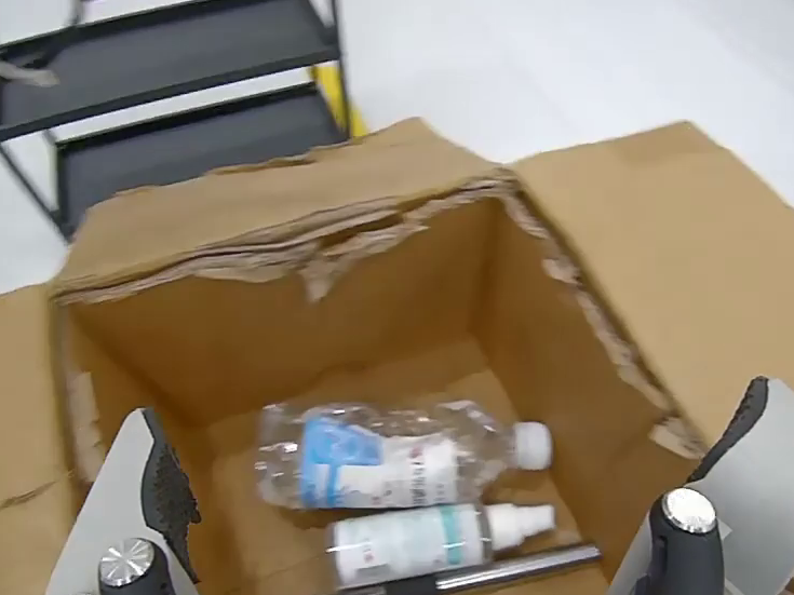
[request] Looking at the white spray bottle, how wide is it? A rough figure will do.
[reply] Approx. 4cm.
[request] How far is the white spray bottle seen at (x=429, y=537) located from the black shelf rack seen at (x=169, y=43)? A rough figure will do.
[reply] Approx. 142cm.
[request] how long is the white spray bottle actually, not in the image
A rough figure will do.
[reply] Approx. 13cm.
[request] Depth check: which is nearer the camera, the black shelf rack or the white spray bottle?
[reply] The white spray bottle.
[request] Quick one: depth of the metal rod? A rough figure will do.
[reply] Approx. 30cm.
